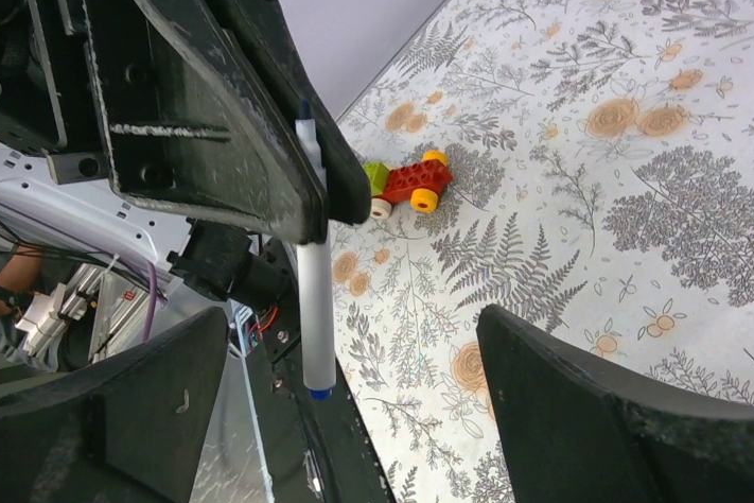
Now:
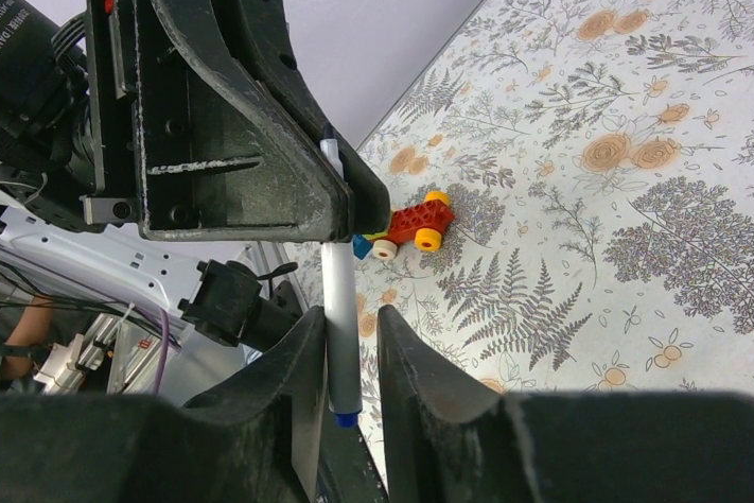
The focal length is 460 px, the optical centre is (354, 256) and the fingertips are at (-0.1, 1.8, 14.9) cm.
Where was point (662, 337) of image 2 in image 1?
[656, 307]
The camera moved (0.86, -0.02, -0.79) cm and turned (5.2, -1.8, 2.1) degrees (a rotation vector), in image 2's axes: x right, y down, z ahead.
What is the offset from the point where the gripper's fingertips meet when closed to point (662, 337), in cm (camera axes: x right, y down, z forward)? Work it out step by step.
Match in image 1: (656, 307)
Lens distortion: small
Corrected for the turn = (656, 307) rotated by (-5.2, 1.8, -2.1) degrees = (684, 340)
Parallax in x = 684 − 662 = 22 px
Pixels from centre = 684 − 354 = 330 px
Depth = (focal length × move right − pixels from centre × move ahead) / parallax = (460 × 0.86 − 330 × (-0.79)) / 22 = (395.6 − (-260.7)) / 22 = 656.3 / 22 = 29.8 cm
Right of the camera ≈ 20.2 cm
Down from the camera ≈ 5.3 cm
From the fingertips = (right, down, depth) − fingertips = (20.2, 5.3, 29.8) − (-0.1, 1.8, 14.9) = (20.3, 3.5, 14.9) cm
Is that point where the fingertips would close? no
